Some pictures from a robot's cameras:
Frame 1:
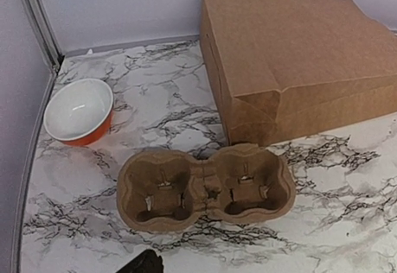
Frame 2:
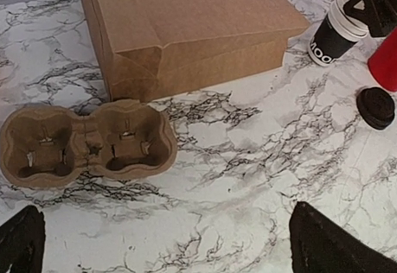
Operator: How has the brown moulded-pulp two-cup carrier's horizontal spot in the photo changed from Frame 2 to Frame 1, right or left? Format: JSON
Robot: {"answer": "right"}
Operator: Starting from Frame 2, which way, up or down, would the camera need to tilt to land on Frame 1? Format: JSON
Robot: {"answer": "up"}
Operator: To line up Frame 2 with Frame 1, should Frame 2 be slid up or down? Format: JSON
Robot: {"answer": "down"}
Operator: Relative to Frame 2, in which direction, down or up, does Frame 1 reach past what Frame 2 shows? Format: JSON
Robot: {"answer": "up"}
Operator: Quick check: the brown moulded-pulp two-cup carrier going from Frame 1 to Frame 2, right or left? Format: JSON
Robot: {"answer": "left"}
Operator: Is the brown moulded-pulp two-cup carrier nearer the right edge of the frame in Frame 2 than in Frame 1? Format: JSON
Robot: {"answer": "no"}
